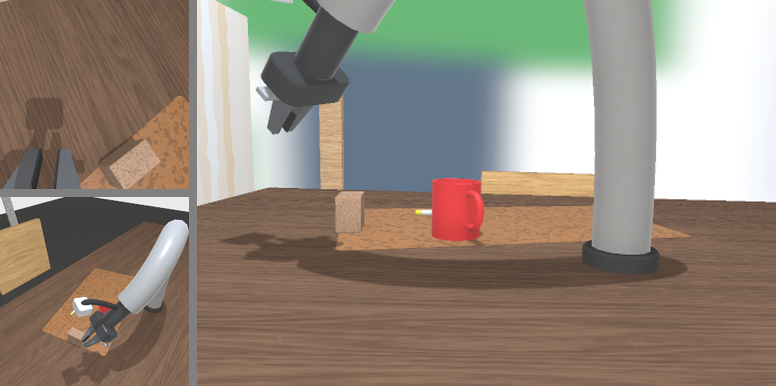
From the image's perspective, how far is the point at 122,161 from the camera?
0.250 m

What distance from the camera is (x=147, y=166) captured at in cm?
25.8

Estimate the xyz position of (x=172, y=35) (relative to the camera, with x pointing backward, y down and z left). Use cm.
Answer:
(-40.9, -11.6, -15.0)

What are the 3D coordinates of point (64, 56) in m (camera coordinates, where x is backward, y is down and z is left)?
(-0.331, -0.065, 0.052)

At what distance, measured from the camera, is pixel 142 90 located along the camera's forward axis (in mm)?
354

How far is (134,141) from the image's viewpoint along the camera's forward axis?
0.288m

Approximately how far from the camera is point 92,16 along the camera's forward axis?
371 millimetres

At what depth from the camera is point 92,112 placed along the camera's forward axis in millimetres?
315

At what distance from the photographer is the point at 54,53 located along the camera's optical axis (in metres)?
0.328

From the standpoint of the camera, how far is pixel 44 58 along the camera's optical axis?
320 mm

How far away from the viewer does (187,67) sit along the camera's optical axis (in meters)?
0.395
